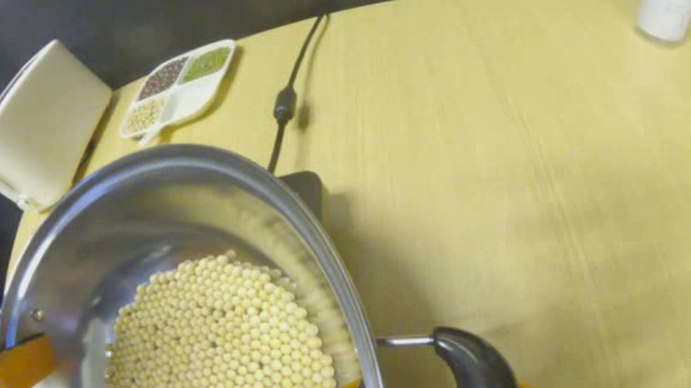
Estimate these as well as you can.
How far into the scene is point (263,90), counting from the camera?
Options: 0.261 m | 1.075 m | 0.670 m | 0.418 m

0.418 m

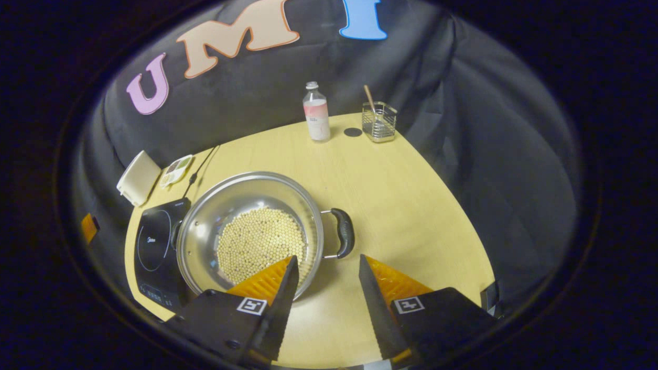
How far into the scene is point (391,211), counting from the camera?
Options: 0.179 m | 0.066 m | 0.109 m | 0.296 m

0.296 m

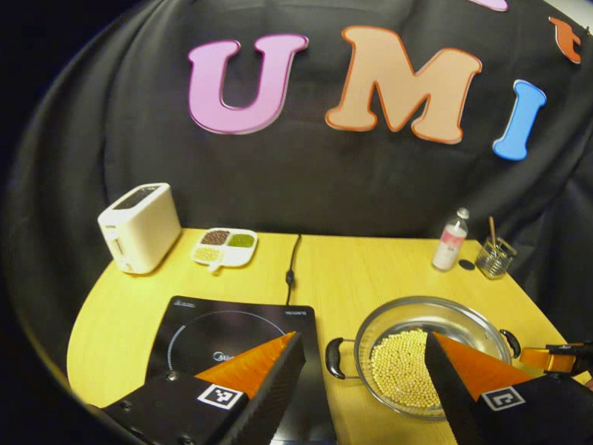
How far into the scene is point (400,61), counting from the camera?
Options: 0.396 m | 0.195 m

0.396 m

